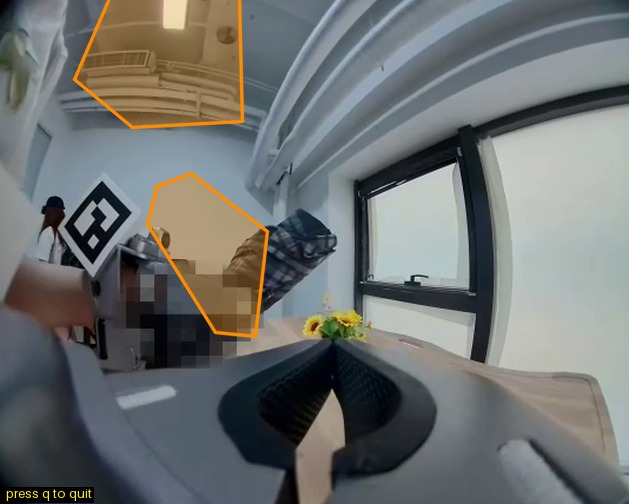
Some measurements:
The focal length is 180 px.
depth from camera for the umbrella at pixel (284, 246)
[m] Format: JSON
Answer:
{"value_m": 0.17}
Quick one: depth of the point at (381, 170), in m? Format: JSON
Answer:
{"value_m": 1.18}
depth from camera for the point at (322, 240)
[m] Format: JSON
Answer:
{"value_m": 0.18}
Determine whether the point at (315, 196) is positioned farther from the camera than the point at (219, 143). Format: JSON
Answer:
{"value": false}
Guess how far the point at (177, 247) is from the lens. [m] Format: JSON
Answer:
{"value_m": 1.63}
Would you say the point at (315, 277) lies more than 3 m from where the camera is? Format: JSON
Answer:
{"value": false}
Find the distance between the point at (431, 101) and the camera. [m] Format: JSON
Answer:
{"value_m": 0.54}
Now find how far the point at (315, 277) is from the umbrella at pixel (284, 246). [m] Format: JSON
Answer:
{"value_m": 1.27}
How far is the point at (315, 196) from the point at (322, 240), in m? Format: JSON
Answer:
{"value_m": 1.40}
